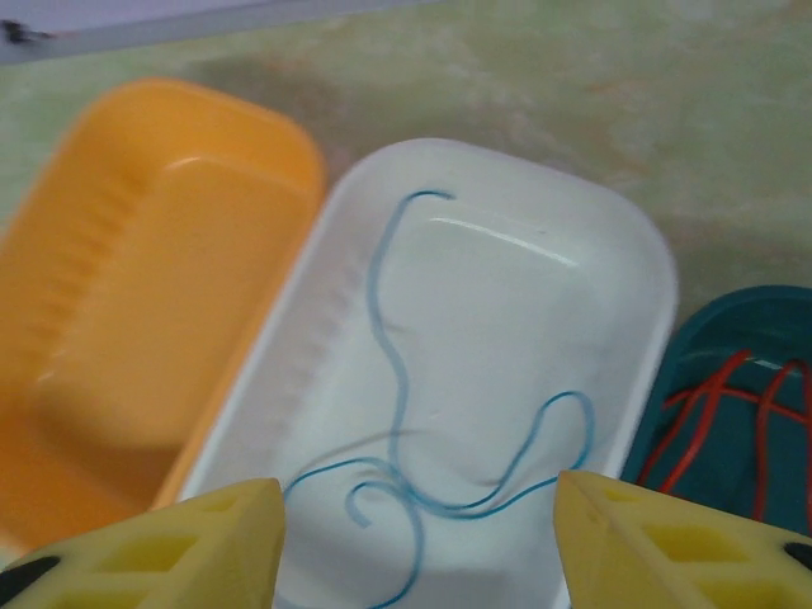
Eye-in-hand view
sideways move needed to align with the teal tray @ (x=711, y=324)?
right 122 mm
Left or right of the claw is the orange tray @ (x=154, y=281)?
left
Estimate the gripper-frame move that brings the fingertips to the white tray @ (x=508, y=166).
right 45 mm, up 33 mm and forward 172 mm
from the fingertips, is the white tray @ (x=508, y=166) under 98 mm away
no
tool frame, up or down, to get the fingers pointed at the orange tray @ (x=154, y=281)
down
